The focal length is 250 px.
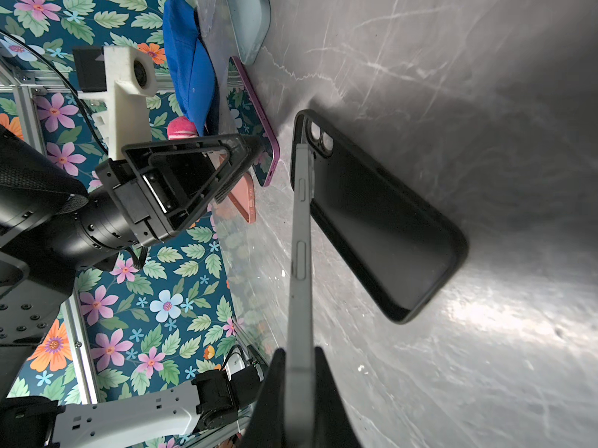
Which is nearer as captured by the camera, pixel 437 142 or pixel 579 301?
pixel 579 301

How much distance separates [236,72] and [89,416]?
0.51 meters

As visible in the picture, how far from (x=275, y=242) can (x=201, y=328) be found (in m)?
0.64

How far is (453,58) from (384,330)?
158mm

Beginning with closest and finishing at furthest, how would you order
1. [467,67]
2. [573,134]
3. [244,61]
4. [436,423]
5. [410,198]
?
[573,134] < [467,67] < [410,198] < [436,423] < [244,61]

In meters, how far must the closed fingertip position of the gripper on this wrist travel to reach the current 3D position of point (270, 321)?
0.38

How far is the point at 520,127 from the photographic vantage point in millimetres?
90

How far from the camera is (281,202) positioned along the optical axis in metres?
0.29

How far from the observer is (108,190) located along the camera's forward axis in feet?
0.57

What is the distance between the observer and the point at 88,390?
2.182 feet

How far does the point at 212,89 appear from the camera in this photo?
423 millimetres

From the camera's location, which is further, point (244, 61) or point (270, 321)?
point (270, 321)

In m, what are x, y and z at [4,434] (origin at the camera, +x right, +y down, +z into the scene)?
(-0.358, 0.239, 0.307)

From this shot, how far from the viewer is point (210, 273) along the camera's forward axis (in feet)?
2.75

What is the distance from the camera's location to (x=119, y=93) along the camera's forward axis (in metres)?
0.18

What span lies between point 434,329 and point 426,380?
0.121 ft

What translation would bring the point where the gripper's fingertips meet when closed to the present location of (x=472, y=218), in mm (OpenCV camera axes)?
(79, -50, 16)

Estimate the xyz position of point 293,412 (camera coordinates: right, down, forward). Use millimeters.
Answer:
(-1, 46, 67)

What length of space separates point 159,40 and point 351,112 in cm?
71.2

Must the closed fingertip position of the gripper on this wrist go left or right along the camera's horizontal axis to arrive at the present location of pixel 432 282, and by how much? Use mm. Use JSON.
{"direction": "right", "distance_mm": 74}

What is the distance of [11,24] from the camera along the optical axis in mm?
498

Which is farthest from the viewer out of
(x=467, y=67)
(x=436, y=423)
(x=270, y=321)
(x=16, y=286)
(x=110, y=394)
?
(x=110, y=394)

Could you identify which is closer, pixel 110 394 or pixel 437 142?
pixel 437 142

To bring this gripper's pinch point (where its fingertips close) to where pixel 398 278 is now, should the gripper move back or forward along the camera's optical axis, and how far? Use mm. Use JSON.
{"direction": "forward", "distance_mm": 61}

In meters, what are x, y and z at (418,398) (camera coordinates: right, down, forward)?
(0.077, 0.106, 0.167)

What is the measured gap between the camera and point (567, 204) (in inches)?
3.32

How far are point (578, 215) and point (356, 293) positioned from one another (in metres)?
0.14
